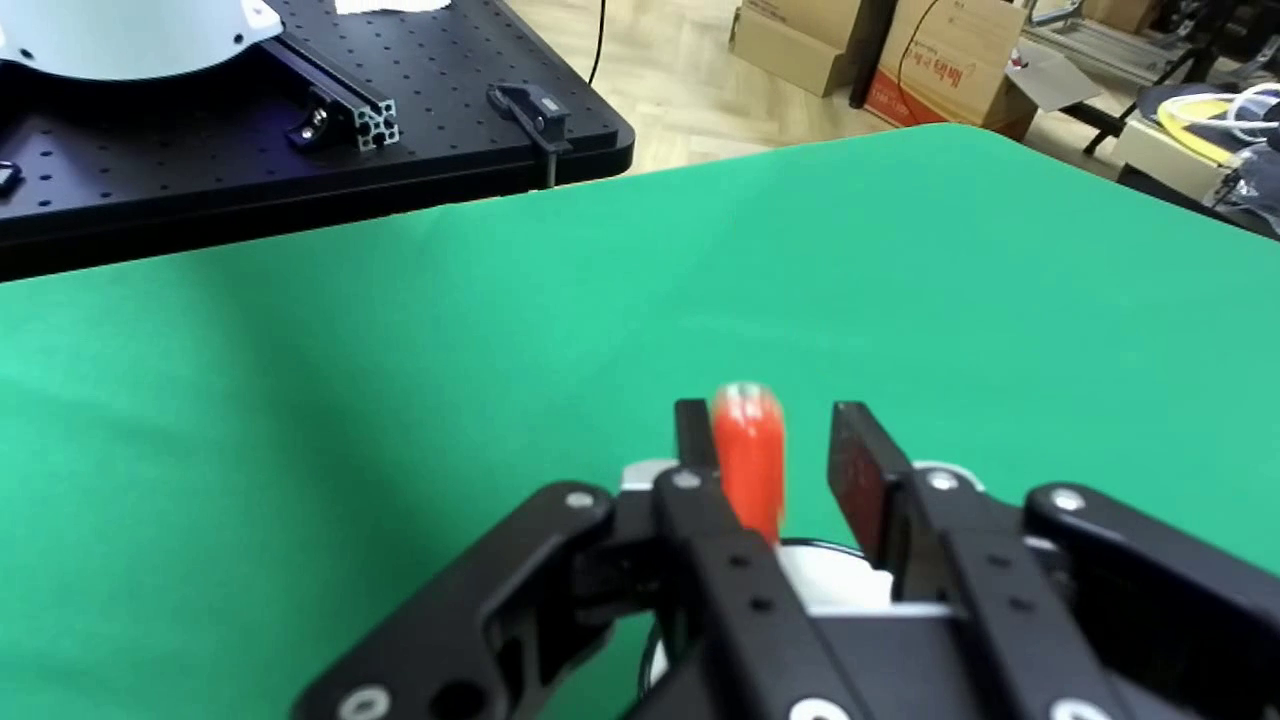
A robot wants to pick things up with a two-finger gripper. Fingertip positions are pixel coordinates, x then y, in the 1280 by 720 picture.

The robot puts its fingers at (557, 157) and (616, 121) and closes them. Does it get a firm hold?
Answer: No

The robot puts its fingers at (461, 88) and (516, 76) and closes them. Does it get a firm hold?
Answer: No

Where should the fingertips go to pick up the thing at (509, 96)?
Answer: [[494, 124], [562, 94]]

